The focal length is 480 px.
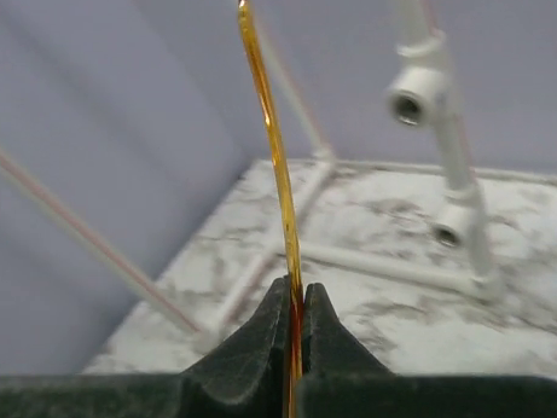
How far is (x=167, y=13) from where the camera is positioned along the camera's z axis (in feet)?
2.83

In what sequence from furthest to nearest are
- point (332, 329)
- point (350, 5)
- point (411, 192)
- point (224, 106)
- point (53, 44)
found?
point (224, 106) → point (53, 44) → point (411, 192) → point (350, 5) → point (332, 329)

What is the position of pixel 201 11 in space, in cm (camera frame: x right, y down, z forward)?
(-12.4, -32.1, 79.9)

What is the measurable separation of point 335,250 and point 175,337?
11.87 inches

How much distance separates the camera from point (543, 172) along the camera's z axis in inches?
24.61

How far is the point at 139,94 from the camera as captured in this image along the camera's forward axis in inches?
35.73

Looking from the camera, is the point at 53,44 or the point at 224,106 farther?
the point at 224,106

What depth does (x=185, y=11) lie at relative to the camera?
82.6cm

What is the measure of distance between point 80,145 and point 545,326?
758 millimetres

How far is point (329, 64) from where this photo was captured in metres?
0.71

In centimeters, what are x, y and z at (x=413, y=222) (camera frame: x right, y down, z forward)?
(19.9, 2.1, 68.1)

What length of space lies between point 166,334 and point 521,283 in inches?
21.81

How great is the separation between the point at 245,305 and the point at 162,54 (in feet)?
1.67

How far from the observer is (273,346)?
0.302 ft

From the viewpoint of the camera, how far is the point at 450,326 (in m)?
0.54

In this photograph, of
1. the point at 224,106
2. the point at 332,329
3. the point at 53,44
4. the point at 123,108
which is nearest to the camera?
the point at 332,329

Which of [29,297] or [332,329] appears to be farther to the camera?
[29,297]

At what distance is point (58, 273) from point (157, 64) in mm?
419

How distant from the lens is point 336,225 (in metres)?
0.77

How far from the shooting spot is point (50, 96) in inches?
31.69

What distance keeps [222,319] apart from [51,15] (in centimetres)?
55.3

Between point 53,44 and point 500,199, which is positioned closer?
point 500,199

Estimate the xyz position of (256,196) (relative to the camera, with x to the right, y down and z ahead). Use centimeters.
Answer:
(-4.1, -2.4, 94.9)
